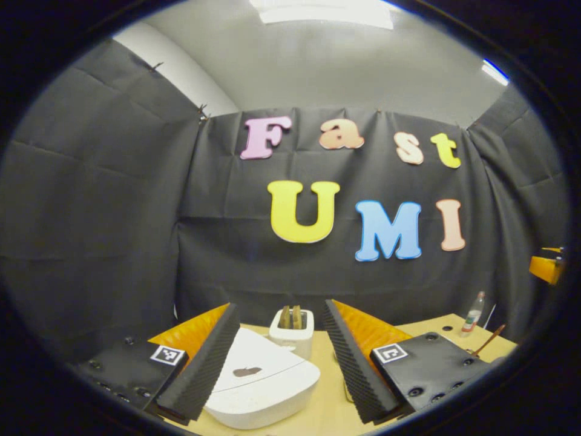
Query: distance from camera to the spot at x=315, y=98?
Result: Seen from the camera, the spot at x=315, y=98 lies at a depth of 220.3 cm.
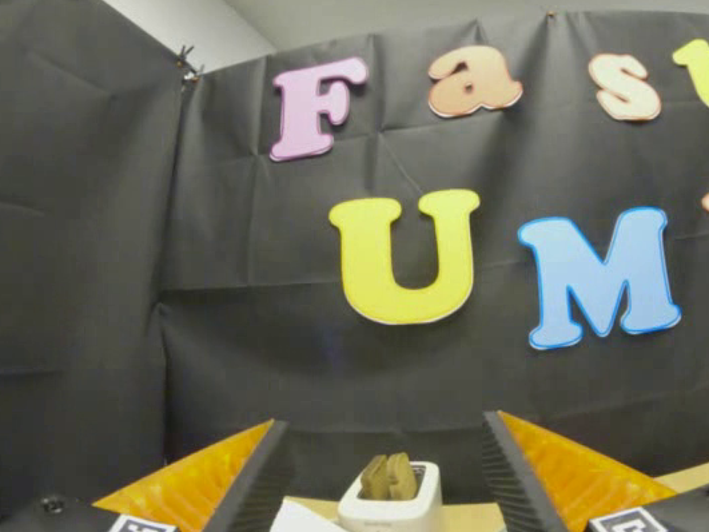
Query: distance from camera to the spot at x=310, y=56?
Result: Seen from the camera, the spot at x=310, y=56 lies at a depth of 119.5 cm.
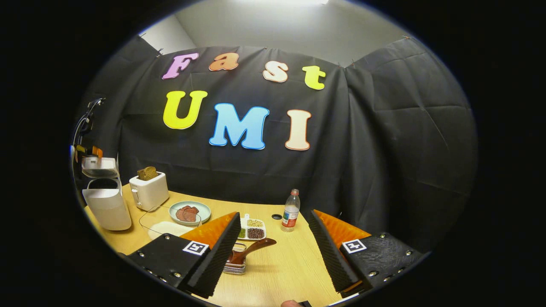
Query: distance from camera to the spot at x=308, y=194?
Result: Seen from the camera, the spot at x=308, y=194 lies at a depth of 88.6 cm.
